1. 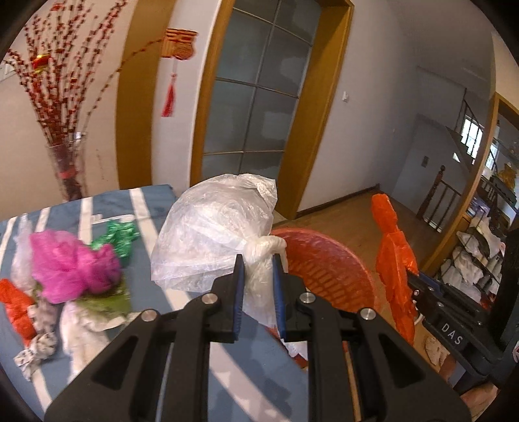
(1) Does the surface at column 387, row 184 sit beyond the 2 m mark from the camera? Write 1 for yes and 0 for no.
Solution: 1
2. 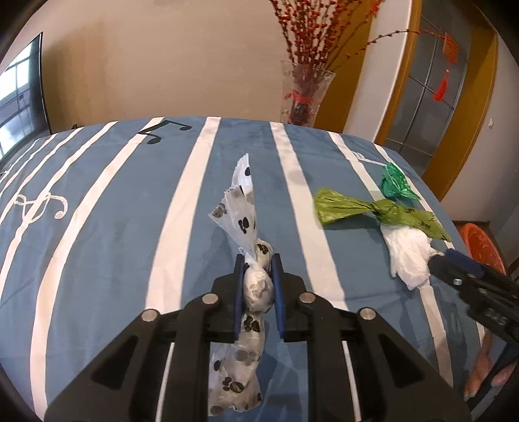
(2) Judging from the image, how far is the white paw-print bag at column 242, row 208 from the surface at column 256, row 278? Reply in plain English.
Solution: Measured in 3D, the distance from the white paw-print bag at column 242, row 208 to the surface at column 256, row 278 is 0.04 m.
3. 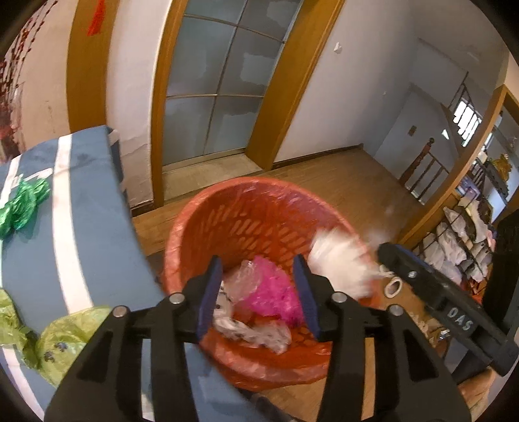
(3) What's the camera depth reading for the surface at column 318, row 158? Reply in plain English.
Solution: In this image, the depth of the surface at column 318, row 158 is roughly 2.30 m.
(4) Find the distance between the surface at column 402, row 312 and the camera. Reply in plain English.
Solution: The camera is separated from the surface at column 402, row 312 by 0.06 m.
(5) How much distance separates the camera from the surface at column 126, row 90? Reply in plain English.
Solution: From the viewpoint of this photo, the surface at column 126, row 90 is 0.52 m away.
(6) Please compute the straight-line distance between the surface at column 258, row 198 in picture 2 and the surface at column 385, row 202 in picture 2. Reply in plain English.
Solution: The distance from the surface at column 258, row 198 in picture 2 to the surface at column 385, row 202 in picture 2 is 0.15 m.
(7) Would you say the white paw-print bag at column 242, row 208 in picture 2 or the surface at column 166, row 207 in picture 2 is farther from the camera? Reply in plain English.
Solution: Of the white paw-print bag at column 242, row 208 in picture 2 and the surface at column 166, row 207 in picture 2, the one sitting further away is the surface at column 166, row 207 in picture 2.
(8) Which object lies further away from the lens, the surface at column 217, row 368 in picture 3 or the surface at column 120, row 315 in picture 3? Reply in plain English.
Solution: Seen from the camera, of the surface at column 217, row 368 in picture 3 and the surface at column 120, row 315 in picture 3 the further one is the surface at column 217, row 368 in picture 3.
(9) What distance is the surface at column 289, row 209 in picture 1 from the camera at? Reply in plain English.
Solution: The depth of the surface at column 289, row 209 in picture 1 is 1.82 m.
